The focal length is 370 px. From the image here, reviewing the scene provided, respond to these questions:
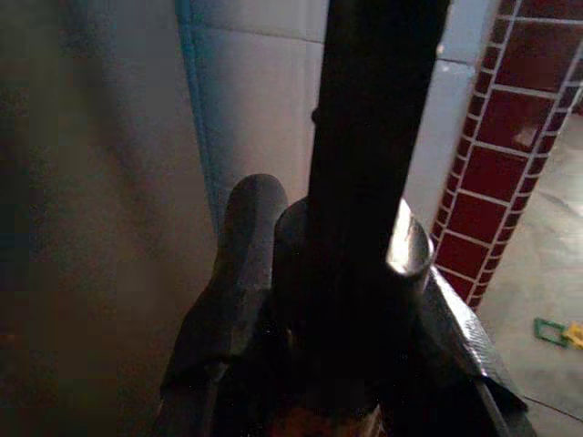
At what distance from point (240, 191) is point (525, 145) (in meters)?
0.289

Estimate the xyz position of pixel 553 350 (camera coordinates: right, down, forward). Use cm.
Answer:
(63.4, 32.7, 91.3)

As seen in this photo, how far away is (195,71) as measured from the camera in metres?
0.506

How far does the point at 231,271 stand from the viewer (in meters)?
0.067

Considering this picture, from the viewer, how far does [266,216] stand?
0.083 metres

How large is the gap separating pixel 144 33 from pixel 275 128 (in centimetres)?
18.6

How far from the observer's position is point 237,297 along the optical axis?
0.203ft

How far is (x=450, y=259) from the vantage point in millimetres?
395

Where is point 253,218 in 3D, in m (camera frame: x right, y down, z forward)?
(-0.009, 0.000, 0.082)

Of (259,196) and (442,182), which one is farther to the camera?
(442,182)

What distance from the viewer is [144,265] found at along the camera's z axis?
1.423 feet

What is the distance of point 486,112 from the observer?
30.6 cm

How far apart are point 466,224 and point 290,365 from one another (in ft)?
1.130

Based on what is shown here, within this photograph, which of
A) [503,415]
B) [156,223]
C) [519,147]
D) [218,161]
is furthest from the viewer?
[218,161]

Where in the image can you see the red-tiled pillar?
(511, 165)

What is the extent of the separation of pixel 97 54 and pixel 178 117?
0.352ft

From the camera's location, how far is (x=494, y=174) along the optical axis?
325 millimetres

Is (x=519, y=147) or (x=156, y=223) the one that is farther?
(x=156, y=223)
